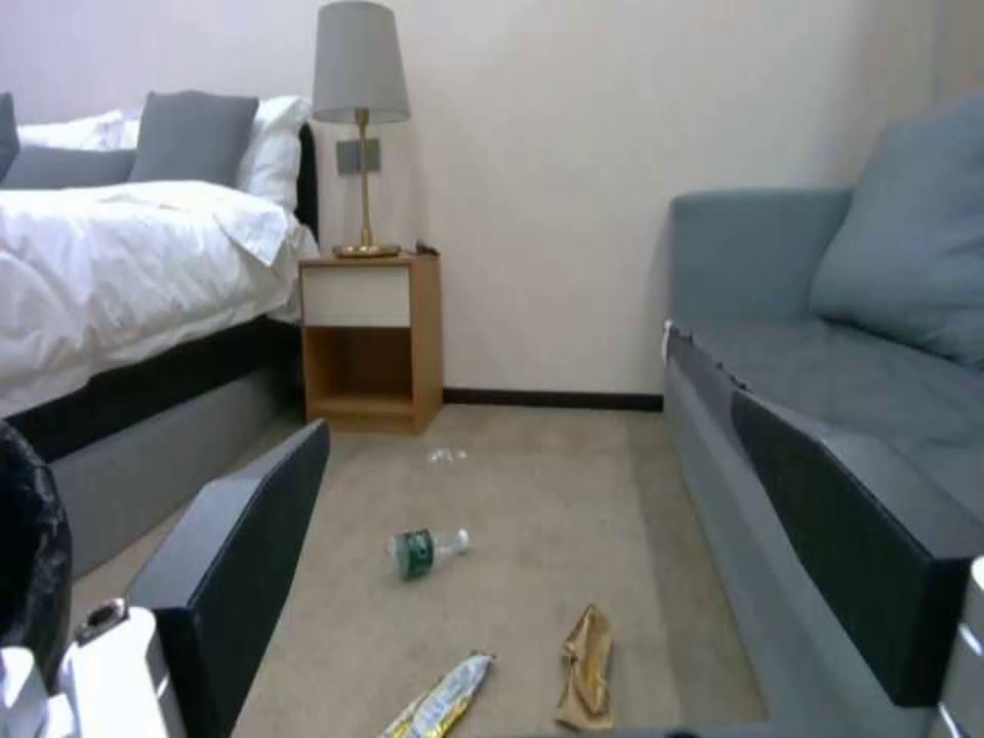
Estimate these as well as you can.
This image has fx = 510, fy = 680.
Operator: Work out how far the bottle located at column 415, row 551 is from the camera's viewpoint.
A) 96.1 cm
B) 137.2 cm
Robot: A) 96.1 cm
Operator: I'd like the real length of the bottle located at column 415, row 551, please.
A) 7.6 cm
B) 3.5 cm
C) 16.6 cm
D) 1.6 cm
Robot: C) 16.6 cm
